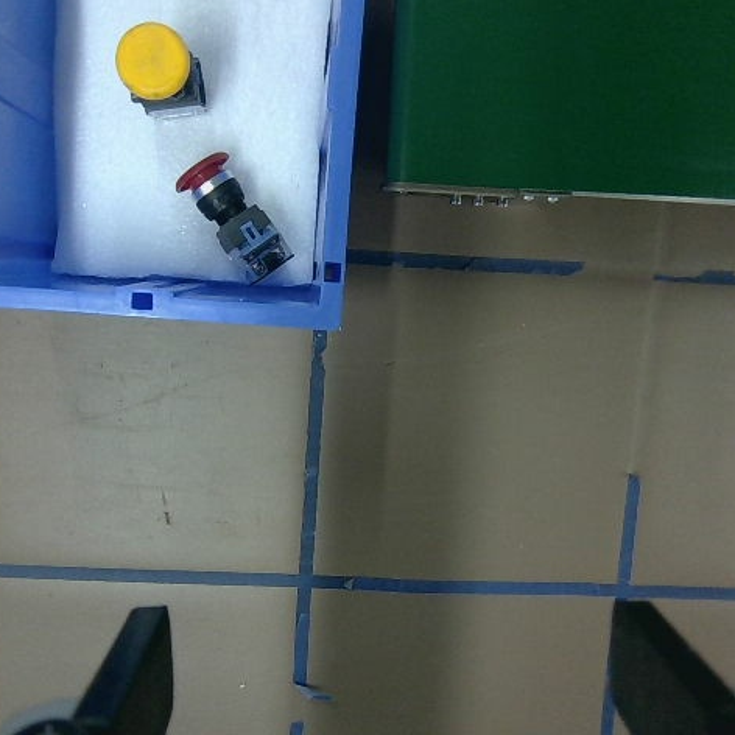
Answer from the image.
Prompt: How far ahead, along the approach direction, is the yellow button @ [154, 56] from the gripper fingers?
[A] 12.1 cm
[B] 95.1 cm
[C] 24.0 cm
[D] 47.8 cm
Response: C

Prompt: How much left-right adjustment before the fingers are lined up with the yellow button @ [154, 56]?
[A] right 10.6 cm
[B] left 10.6 cm
Response: B

Prompt: Is it an upward or downward move in the gripper's image to point at the yellow button @ [154, 56]?
[A] down
[B] up
Response: B

